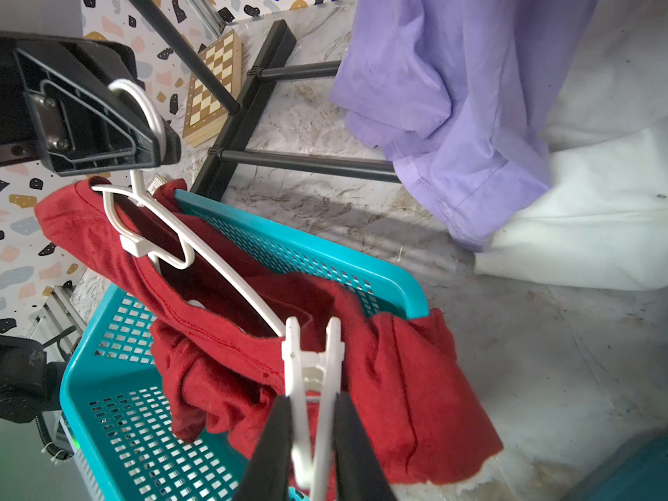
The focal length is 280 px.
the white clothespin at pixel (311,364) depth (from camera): 0.10 m
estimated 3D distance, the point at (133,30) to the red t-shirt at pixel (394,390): 0.84 m
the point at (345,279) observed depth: 0.24 m
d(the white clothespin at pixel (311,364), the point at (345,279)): 0.14 m
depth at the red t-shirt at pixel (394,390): 0.16 m
